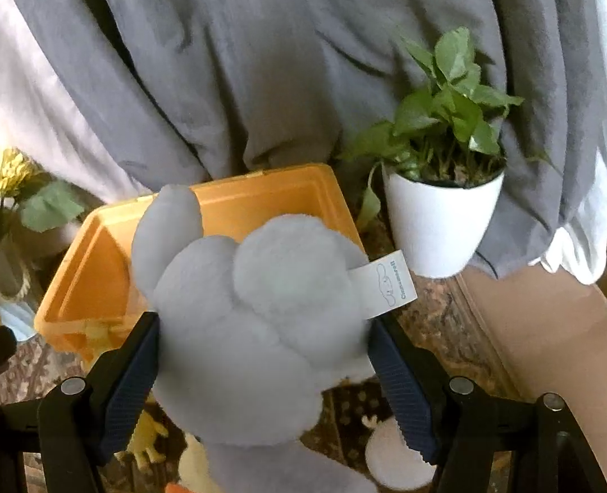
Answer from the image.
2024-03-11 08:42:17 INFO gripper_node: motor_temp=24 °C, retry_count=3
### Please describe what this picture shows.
A gripper holds a grey plush toy in front of an orange container, with a leafy plant in a white pot and grey fabric behind it.

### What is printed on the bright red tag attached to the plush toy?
The tag is white, not red; it bears a small line drawing and text.

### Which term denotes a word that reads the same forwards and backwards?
A palindrome.

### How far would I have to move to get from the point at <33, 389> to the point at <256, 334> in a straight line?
43.2 centimetres

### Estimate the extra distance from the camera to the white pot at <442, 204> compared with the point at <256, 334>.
21.6 centimetres

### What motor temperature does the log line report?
The log line reports a motor temperature of 24 °C.

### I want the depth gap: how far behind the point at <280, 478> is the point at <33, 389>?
22.6 centimetres

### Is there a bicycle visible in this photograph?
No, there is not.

